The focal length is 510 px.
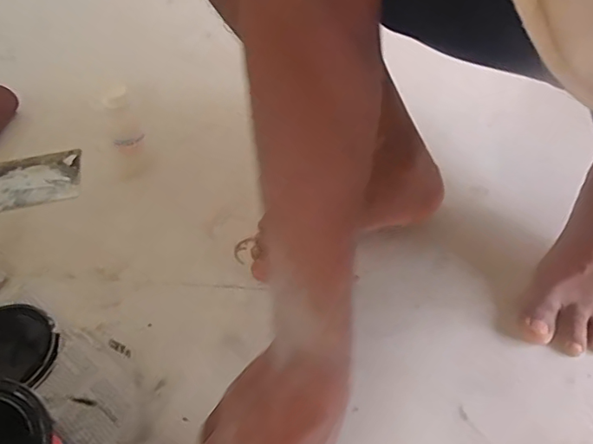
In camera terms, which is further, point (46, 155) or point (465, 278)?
point (46, 155)

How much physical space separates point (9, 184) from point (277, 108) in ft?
1.52

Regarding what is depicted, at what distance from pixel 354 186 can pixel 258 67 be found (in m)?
0.10

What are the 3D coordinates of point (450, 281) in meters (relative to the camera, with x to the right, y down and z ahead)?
(0.155, 0.060, 0.529)

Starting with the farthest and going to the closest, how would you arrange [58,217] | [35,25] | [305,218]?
[35,25] > [58,217] > [305,218]

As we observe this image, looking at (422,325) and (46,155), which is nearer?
(422,325)

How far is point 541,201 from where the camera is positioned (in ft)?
2.23

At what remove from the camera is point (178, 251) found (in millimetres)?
559

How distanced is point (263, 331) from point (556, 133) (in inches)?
18.75

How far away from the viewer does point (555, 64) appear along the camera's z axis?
0.22 meters

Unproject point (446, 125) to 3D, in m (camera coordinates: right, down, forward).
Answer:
(0.205, -0.133, 0.701)

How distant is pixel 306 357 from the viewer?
34.5 cm

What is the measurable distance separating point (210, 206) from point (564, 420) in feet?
1.32

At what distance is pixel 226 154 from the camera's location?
0.67 meters

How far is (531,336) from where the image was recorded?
1.579ft

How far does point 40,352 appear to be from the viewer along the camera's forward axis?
45.6 centimetres

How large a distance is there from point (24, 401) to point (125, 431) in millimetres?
128

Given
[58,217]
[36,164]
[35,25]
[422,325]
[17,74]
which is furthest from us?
[35,25]

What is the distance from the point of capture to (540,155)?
2.251 ft

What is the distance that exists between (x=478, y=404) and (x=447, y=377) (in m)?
0.03

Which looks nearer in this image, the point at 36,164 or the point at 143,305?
the point at 143,305

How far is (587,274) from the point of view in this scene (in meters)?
0.48

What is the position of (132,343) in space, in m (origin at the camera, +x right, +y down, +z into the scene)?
(-0.154, 0.112, 0.475)
